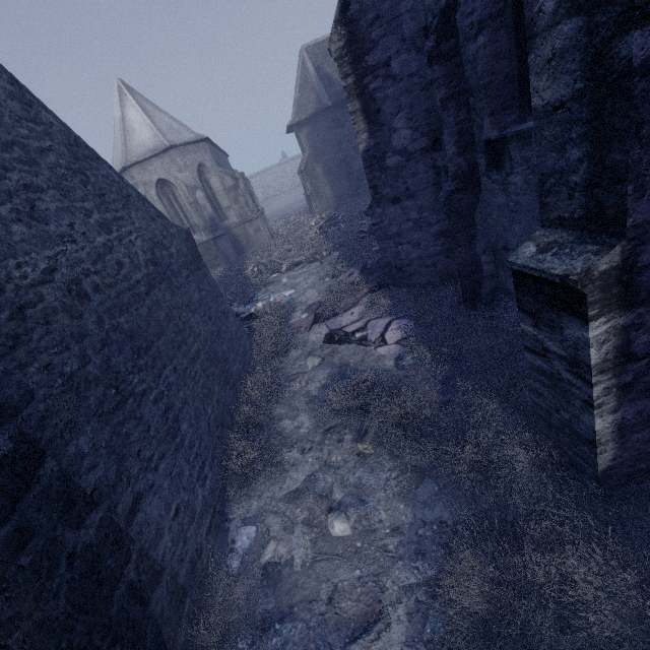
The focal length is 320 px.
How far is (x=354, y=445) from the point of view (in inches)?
167

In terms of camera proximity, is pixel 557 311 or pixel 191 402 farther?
pixel 191 402

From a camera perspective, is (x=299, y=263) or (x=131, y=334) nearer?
(x=131, y=334)

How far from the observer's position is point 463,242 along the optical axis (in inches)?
209

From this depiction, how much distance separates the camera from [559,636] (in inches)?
76.9

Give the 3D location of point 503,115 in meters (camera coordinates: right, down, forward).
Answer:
(2.27, -2.67, 4.14)

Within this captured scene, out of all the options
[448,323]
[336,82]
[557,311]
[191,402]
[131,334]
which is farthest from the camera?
[336,82]

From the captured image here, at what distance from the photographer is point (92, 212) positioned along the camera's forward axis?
12.8 ft

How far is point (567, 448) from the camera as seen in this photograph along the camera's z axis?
268cm

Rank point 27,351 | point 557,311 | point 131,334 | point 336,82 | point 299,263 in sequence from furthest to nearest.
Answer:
point 336,82 → point 299,263 → point 131,334 → point 27,351 → point 557,311

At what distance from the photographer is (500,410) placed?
3.62 metres

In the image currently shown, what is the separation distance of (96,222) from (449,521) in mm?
5004

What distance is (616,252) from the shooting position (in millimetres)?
1751

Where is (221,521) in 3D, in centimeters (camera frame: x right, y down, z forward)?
(-127, 243, 401)

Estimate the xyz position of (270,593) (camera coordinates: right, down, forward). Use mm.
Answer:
(-514, 2541, 3074)

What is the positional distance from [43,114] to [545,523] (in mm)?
6348

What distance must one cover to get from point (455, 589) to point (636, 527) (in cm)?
132

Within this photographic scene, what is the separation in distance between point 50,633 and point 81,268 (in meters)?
2.97

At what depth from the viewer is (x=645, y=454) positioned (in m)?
2.42

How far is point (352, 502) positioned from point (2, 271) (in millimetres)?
3815

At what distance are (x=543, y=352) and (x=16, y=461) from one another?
3.54 meters

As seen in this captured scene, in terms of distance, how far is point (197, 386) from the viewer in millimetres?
4715

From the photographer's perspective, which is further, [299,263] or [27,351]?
[299,263]
